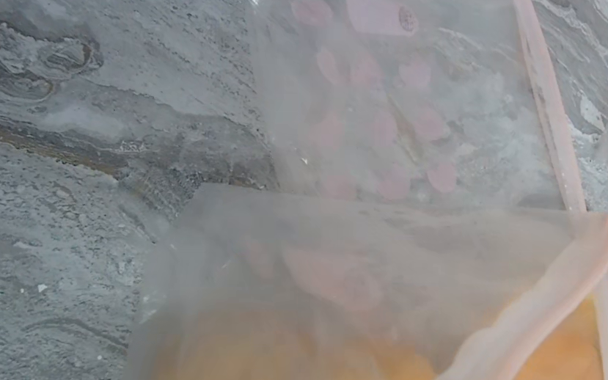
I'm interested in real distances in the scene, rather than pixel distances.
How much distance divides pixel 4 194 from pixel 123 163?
2.03 inches

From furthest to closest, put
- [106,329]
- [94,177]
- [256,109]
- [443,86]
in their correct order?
[443,86], [256,109], [94,177], [106,329]

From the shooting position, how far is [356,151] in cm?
33.2

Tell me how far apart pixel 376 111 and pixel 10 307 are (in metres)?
0.22

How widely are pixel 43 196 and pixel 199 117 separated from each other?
8.4 cm

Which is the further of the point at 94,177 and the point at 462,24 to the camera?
the point at 462,24

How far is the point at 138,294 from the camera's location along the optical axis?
286 millimetres

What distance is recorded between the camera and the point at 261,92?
0.33 m

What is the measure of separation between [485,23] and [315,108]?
0.16 metres

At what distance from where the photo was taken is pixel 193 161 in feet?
1.02

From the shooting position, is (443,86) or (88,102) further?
(443,86)

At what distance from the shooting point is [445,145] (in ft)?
1.14

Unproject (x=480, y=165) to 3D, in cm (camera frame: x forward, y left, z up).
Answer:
(34.7, -12.9, 1.8)

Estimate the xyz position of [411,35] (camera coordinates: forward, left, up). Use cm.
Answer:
(36.8, -8.0, 10.6)

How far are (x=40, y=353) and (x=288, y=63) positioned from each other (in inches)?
7.83

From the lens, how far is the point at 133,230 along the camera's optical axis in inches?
11.64

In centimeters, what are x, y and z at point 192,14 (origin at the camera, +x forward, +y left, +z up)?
(33.9, 6.0, 9.6)

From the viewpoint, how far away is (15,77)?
310mm

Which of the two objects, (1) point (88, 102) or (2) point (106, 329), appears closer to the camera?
(2) point (106, 329)

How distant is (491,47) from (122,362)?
0.32m

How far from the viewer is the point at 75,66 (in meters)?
0.32

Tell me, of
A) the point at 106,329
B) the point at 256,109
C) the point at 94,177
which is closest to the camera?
the point at 106,329

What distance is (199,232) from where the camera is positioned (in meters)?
0.30
